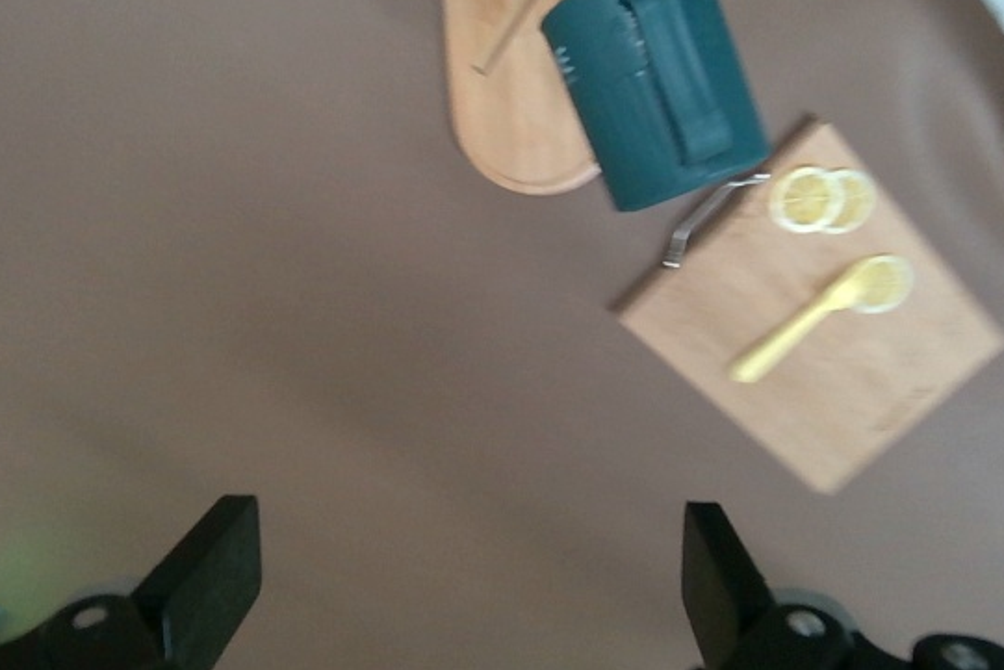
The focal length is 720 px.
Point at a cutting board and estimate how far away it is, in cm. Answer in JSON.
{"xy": [869, 373], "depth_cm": 70.0}
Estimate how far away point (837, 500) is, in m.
0.781
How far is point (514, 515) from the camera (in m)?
0.720
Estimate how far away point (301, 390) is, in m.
0.630
